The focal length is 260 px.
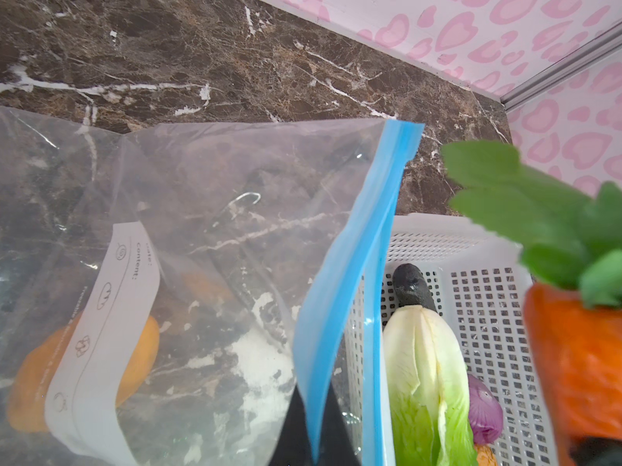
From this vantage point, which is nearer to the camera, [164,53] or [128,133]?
[128,133]

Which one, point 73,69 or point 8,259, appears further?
point 73,69

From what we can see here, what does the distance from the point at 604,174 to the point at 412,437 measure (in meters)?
0.656

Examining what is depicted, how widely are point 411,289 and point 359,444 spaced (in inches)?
8.69

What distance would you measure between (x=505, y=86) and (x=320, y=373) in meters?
0.817

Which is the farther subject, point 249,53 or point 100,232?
point 249,53

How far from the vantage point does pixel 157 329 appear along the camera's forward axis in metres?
0.237

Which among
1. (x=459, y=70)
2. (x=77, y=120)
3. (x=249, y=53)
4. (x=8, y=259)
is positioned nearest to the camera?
(x=8, y=259)

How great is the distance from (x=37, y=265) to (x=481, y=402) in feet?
1.536

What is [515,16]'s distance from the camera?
0.465 m

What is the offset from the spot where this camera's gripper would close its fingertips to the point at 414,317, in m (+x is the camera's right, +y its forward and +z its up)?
(0.117, 0.198, -0.038)

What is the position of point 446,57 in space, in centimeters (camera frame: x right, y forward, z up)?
(27.9, 53.6, 33.9)

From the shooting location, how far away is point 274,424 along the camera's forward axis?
0.267m

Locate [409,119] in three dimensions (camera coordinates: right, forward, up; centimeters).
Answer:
(17.4, 46.0, 18.8)

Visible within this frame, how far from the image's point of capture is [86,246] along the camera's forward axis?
0.228 metres

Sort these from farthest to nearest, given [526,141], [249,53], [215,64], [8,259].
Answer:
[526,141]
[249,53]
[215,64]
[8,259]

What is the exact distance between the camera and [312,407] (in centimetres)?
7.2

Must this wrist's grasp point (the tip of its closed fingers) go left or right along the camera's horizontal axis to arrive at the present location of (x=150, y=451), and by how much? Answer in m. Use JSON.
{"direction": "left", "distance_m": 0.135}

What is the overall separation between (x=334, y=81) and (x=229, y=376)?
0.393 meters

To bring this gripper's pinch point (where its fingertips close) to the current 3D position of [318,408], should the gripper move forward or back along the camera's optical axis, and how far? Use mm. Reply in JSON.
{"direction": "back", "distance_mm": 22}

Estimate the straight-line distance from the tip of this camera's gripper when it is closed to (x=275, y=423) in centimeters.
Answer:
22.1

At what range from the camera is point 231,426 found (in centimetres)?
25.0

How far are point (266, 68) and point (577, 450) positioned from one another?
40.3 cm

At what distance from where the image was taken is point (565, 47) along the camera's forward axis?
0.539 metres

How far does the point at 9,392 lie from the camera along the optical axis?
7.51 inches

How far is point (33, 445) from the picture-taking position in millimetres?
189

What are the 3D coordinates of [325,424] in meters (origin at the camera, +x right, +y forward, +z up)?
(0.004, 0.067, -0.046)
